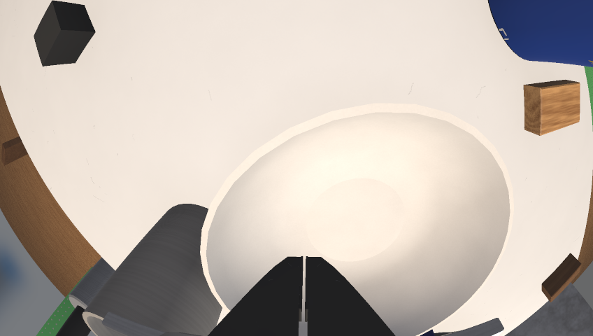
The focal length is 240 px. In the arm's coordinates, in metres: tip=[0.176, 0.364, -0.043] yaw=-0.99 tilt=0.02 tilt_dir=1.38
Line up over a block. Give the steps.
Block: pixel (547, 105)
Going straight down, the gripper lands at: (306, 203)
Error right in the picture ≈ 0.168 m
Error up in the picture ≈ 0.076 m
Picture right, in the arm's axes = (cos(yaw), sin(yaw)) = (cos(-0.99), sin(-0.99)) = (0.549, -0.836)
Picture up, in the arm's axes = (-sin(yaw), cos(yaw)) = (0.836, 0.549)
Move = error right · picture right + error up · picture up = 0.168 · (0.549, -0.836) + 0.076 · (0.836, 0.549) = (0.156, -0.099) m
New position = tip + move = (0.176, 0.364) + (0.156, -0.099) = (0.332, 0.265) m
Distance to move = √(0.156² + (-0.099)²) = 0.185 m
Lined up already (within 0.02 m)? 0.185 ≥ 0.02, so no
